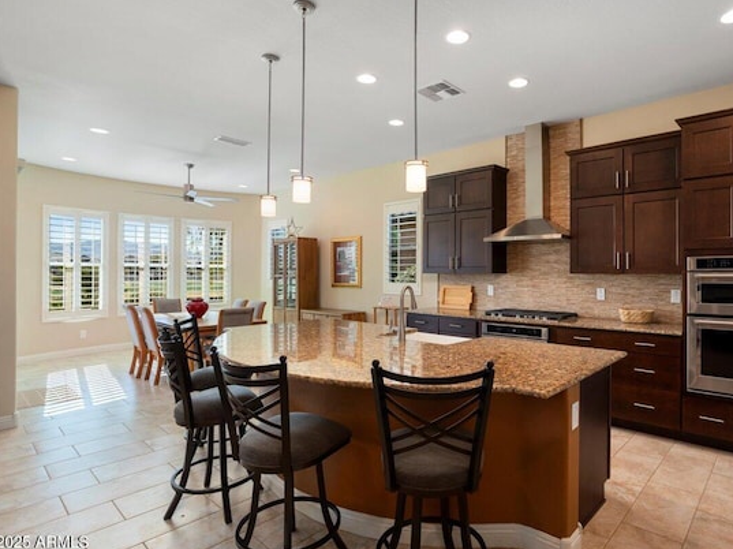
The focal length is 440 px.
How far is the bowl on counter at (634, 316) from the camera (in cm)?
404.3
